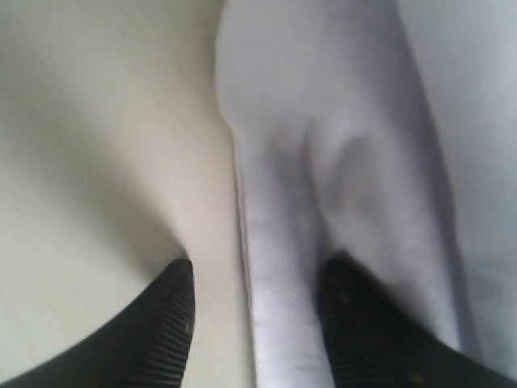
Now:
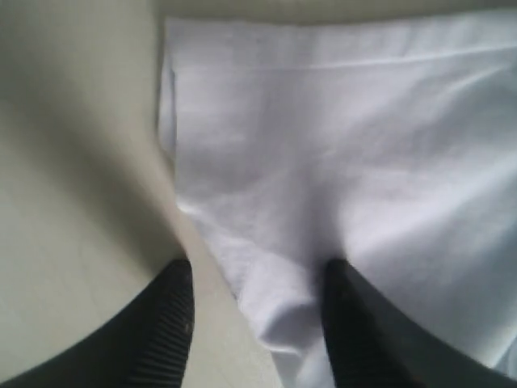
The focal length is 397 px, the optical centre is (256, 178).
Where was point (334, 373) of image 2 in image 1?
on the gripper
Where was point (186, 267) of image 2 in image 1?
on the gripper
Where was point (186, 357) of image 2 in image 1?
on the gripper
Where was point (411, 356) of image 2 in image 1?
on the gripper
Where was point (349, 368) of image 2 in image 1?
on the gripper
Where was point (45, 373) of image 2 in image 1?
on the gripper
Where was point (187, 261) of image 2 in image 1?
on the gripper
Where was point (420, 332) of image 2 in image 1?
on the gripper
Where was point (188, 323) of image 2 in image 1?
on the gripper
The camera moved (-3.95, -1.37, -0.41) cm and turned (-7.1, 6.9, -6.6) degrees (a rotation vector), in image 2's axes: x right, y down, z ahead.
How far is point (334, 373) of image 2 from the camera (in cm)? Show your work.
In image 1: it moves with the camera, so can't triangulate
Depth by eye ≈ 9.9 cm
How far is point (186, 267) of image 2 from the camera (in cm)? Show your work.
In image 1: it moves with the camera, so can't triangulate
Depth by eye ≈ 10.9 cm
